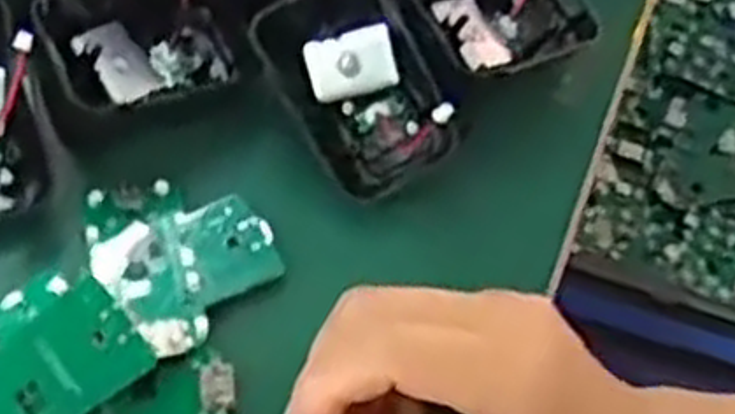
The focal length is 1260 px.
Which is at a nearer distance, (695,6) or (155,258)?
(155,258)

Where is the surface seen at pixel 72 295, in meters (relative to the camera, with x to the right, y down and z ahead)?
(-0.084, 0.025, 0.354)

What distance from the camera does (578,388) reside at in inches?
13.62

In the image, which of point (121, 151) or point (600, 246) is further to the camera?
point (600, 246)

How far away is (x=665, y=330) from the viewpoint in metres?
0.711

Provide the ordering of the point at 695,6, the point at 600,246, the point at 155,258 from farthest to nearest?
1. the point at 695,6
2. the point at 600,246
3. the point at 155,258

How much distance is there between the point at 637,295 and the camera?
688 millimetres

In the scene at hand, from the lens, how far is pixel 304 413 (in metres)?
0.333

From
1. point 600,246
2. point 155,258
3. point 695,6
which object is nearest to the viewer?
point 155,258

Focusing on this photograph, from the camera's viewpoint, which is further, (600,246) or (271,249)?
(600,246)

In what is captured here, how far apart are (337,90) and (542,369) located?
12.1cm

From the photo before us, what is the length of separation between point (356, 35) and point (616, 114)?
42.6 cm

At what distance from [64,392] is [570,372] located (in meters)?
0.142

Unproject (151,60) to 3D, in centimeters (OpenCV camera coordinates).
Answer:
(-7.1, -4.8, 40.7)

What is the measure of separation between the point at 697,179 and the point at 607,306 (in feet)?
0.422

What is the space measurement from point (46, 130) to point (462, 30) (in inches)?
5.42

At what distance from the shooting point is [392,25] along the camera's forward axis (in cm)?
39.9

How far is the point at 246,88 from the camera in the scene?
0.411 metres

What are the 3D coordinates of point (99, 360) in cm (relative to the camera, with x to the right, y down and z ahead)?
(-7.7, 4.4, 35.3)

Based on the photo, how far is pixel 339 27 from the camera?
0.406m

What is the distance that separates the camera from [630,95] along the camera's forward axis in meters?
0.807

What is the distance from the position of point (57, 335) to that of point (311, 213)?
0.309 feet

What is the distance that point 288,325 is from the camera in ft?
1.258
